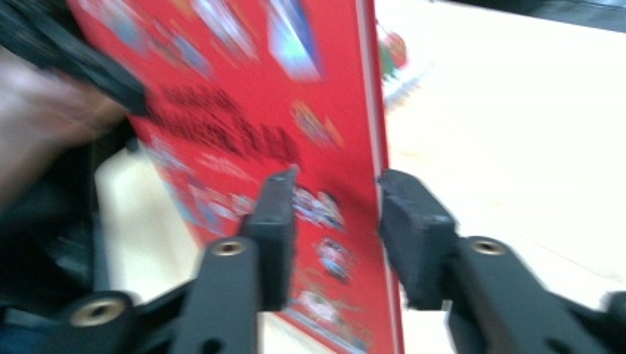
**Question:** Find the depth of the red cover at pixel [244, 103].
A: 0.07 metres
B: 0.14 metres
**Answer:** B

**Question:** Range to pixel [549, 244]?
A: 0.41 metres
B: 0.70 metres
C: 1.19 metres
D: 0.24 metres
**Answer:** D

**Question:** Looking at this photo, is pixel [191, 207] farther from the camera than pixel [291, 148]?
A: No
B: Yes
**Answer:** B

**Question:** How far from the red cover at pixel [244, 103] is pixel [549, 244]?
A: 0.24 metres
B: 0.13 metres
**Answer:** A

**Question:** depth of pixel [104, 185]
A: 0.33 metres
B: 0.51 metres
C: 0.21 metres
**Answer:** B

**Question:** Does pixel [580, 280] or pixel [476, 130] sit farther from the camera?
A: pixel [476, 130]
B: pixel [580, 280]
**Answer:** A

